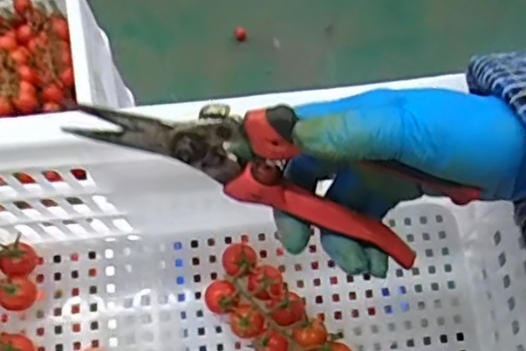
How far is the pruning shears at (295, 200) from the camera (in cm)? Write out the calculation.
Edges: (63, 129), (414, 261)
Physical size parallel to the image plane ~ 17.4 cm
Size in the image = sqrt((414 - 63)**2 + (261 - 129)**2) = 375 px
Focal length ~ 660 px
Depth = focal length * physical size / size in the image = 660 * 17.4 / 375 = 30.6 cm
